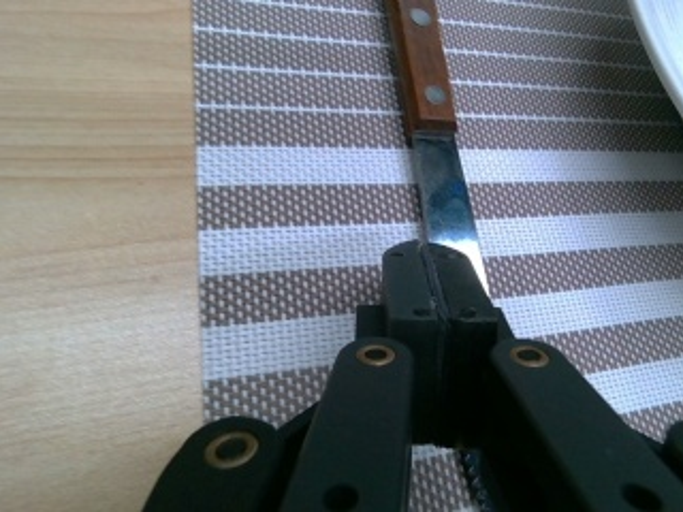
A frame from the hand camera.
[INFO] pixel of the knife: x=438, y=182
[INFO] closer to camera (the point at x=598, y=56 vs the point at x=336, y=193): The point at x=336, y=193.
